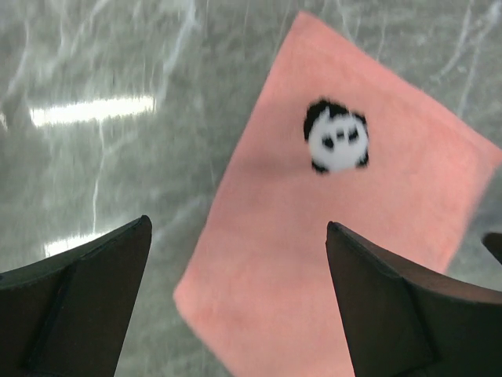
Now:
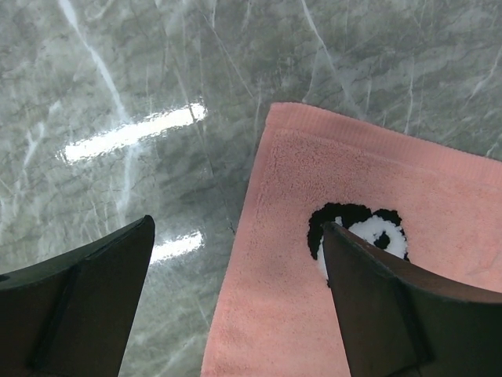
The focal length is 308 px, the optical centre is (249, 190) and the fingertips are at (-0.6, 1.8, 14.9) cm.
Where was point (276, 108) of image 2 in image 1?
[300, 18]
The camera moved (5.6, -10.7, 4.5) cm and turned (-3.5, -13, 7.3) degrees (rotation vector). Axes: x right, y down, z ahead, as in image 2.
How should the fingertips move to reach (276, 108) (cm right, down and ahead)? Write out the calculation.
Same point in image 1: (300, 18)
Lens distortion: small
Corrected for the turn = (300, 18) rotated by (3.5, 13, -7.3) degrees = (353, -29)
Parallax in y = -29 - 108 = -137 px
Pixels from centre = -29 - 190 = -219 px
Depth = (focal length * move down - pixels from centre * move ahead) / parallax = (308 * (-10.7) - (-219) * 4.5) / (-137) = (-3295.6 - (-985.5)) / (-137) = -2310.1 / (-137) = 16.9 cm
Right of the camera = (x - centre x) * depth / focal length = (276 - 249) * 16.9 / 308 = 1.5 cm
Down from the camera = (y - centre y) * depth / focal length = (108 - 190) * 16.9 / 308 = -4.5 cm
From the fingertips = (right, down, depth) - fingertips = (1.5, -4.5, 16.9) - (-0.6, 1.8, 14.9) = (2.1, -6.3, 2.0) cm
Between the fingers? no
